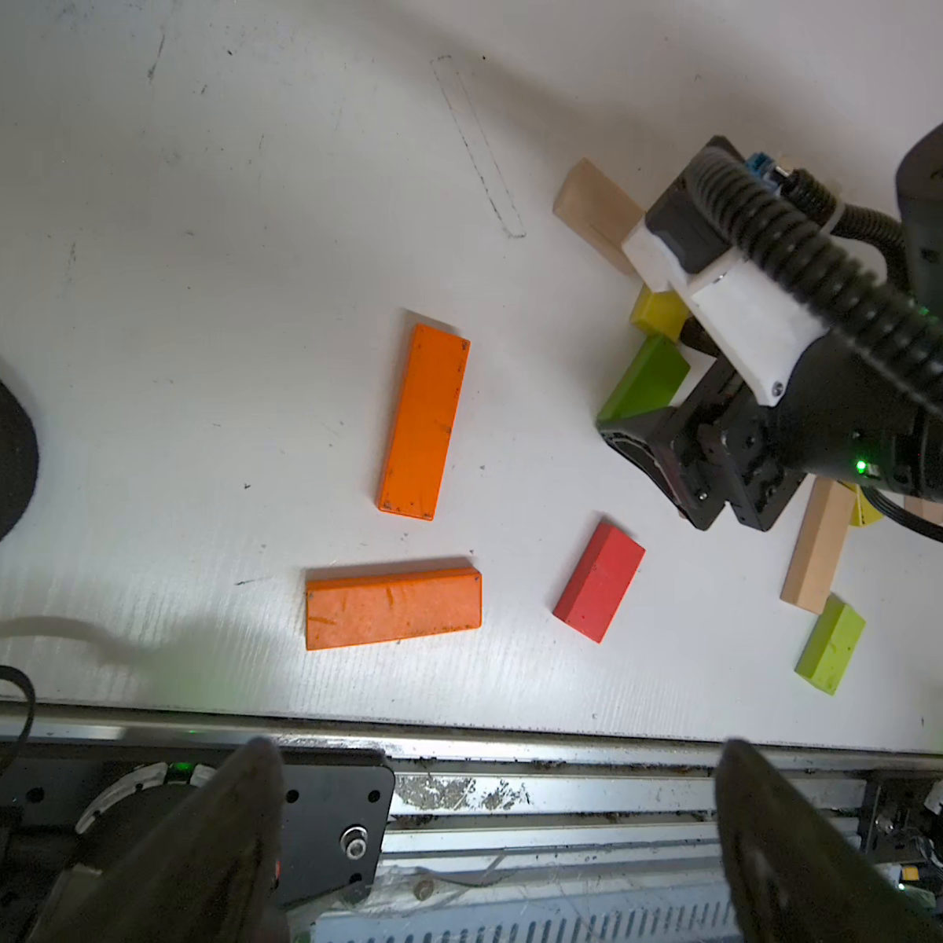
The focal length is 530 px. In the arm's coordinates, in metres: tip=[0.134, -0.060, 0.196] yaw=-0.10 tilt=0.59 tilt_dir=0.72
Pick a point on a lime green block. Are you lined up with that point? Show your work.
Lime green block: pixel (841, 623)
Going straight down, the gripper lands at: (346, 559)
Error right in the image ≈ 0.349 m
Error up in the image ≈ -0.072 m
Image right, in the arm's axes = (cos(yaw), sin(yaw)) = (cos(-0.10), sin(-0.10)) = (0.995, -0.100)
Image up, in the arm's axes = (-sin(yaw), cos(yaw)) = (0.100, 0.995)
Move = error right × image right + error up × image up = 0.349 × (0.995, -0.100) + (-0.072) × (0.100, 0.995) = (0.340, -0.107) m
New position = tip + move = (0.134, -0.060) + (0.340, -0.107) = (0.474, -0.167) m
Length of the move = √(0.340² + (-0.107)²) = 0.356 m
Lined up (within 0.02 m)? 0.356 ≥ 0.02, so no
